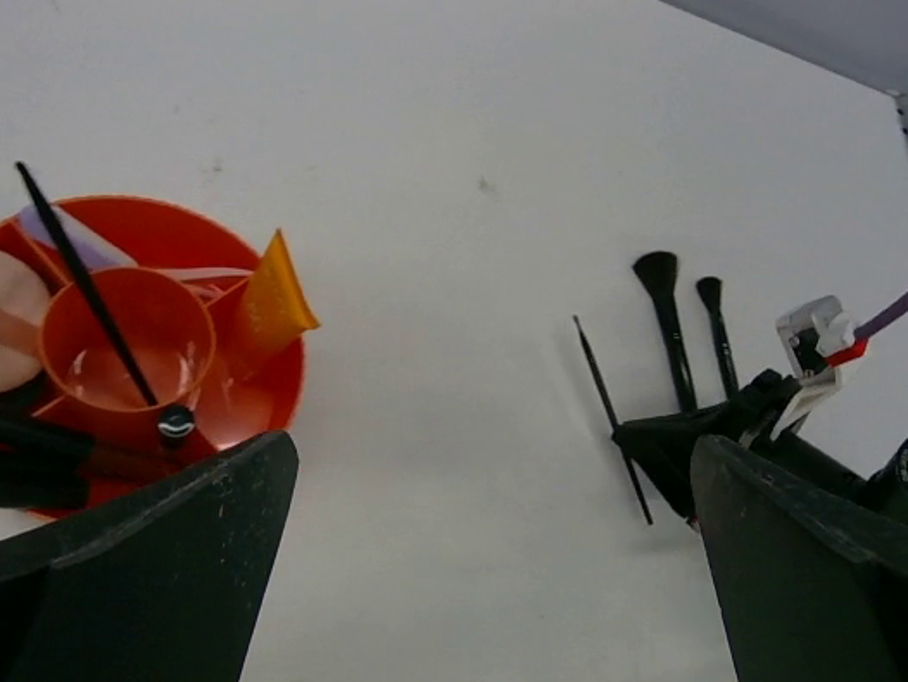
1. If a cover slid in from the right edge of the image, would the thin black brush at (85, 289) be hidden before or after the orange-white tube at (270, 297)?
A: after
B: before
A
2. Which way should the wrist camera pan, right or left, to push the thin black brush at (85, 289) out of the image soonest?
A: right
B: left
A
